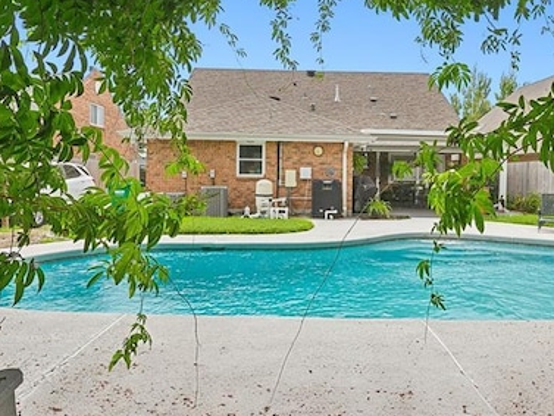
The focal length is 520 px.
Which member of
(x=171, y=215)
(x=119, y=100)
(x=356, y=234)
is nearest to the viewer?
(x=171, y=215)

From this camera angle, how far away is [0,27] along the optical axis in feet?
3.47

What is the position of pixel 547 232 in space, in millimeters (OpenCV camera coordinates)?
(5140, 470, 9785)

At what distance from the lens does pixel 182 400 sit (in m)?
2.89

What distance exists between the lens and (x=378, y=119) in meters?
13.2

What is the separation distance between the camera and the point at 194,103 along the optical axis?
1243 centimetres

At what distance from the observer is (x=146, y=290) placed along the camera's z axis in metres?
1.73

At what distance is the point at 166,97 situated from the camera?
2031mm

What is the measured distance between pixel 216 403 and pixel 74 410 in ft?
2.36

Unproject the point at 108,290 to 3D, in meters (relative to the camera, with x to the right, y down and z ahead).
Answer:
(-1.95, 0.94, 6.26)

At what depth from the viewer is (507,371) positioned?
3.29 meters

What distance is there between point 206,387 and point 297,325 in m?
1.31

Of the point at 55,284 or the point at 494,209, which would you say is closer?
the point at 494,209

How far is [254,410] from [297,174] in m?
10.4

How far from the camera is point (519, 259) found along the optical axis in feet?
27.0

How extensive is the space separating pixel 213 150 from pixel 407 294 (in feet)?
24.8

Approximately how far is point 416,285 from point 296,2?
498 centimetres

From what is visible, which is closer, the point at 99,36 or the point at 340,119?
the point at 99,36

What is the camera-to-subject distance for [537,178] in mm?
11346

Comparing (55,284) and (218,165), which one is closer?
(55,284)

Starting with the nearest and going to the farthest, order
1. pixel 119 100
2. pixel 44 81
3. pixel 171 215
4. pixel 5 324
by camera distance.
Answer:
pixel 44 81 → pixel 171 215 → pixel 119 100 → pixel 5 324

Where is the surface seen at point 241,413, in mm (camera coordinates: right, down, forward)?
(-174, 1038, 2741)

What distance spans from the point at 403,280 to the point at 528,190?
20.9 feet
